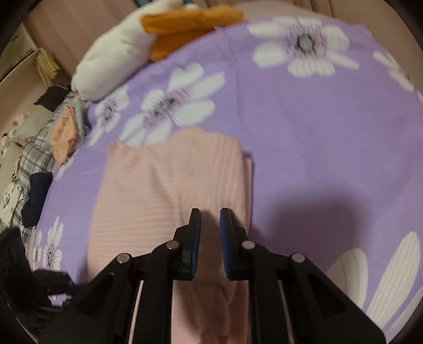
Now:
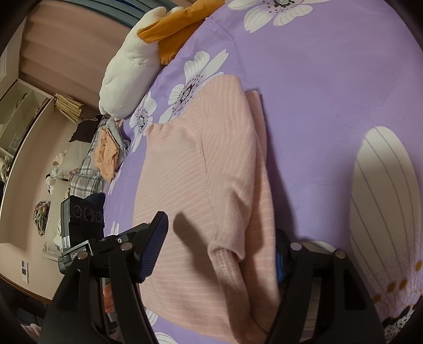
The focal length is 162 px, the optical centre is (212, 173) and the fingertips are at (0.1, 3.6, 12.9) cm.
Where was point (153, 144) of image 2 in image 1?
[115, 169]
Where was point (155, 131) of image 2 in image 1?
[120, 153]
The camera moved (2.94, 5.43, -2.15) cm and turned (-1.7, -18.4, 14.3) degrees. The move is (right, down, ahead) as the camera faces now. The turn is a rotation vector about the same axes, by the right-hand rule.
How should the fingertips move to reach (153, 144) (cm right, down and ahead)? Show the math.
Same point in image 1: (115, 169)
Lens distortion: too large to triangulate
Estimated depth ≈ 22.2 cm
Right of the camera ≈ -8.6 cm
Down from the camera ≈ -4.2 cm
Offset = (right, down, depth) - fingertips = (-8.6, -4.2, 22.2) - (0.1, 3.6, 12.9) = (-8.7, -7.8, 9.3) cm
Between the fingers? no
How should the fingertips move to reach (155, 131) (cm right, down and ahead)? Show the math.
Same point in image 1: (120, 153)
Lens distortion: too large to triangulate
Estimated depth ≈ 23.0 cm
Right of the camera ≈ -8.6 cm
Down from the camera ≈ -6.4 cm
Offset = (right, down, depth) - fingertips = (-8.6, -6.4, 23.0) - (0.1, 3.6, 12.9) = (-8.7, -10.0, 10.1) cm
Between the fingers? no
